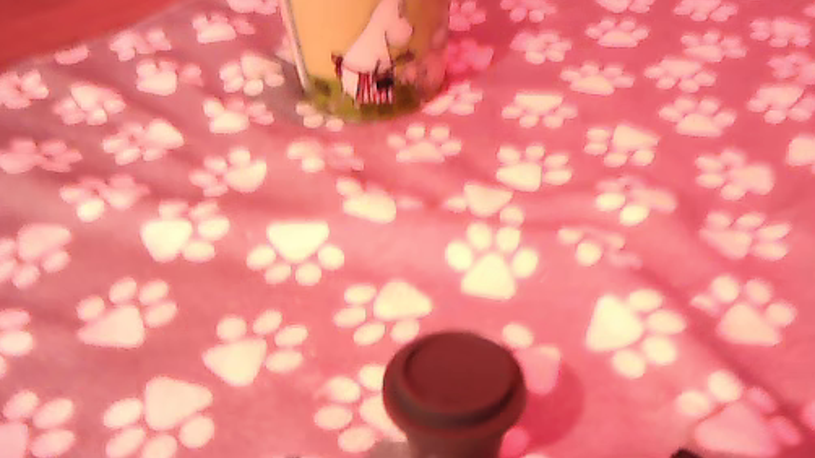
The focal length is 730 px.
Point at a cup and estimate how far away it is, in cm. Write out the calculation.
Pixel: (361, 13)
Edge pixels: (283, 19), (447, 19)
Apparent span = 447 − 283 = 164 px
Actual span ≈ 7.2 cm
Distance = focal length × actual span ÷ apparent span = 730 × 7.2 ÷ 164 = 32.0 cm
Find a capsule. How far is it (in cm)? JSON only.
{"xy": [455, 411], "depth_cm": 17.3}
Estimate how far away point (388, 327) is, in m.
0.248
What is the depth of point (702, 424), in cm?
21.4
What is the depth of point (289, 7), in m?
0.315
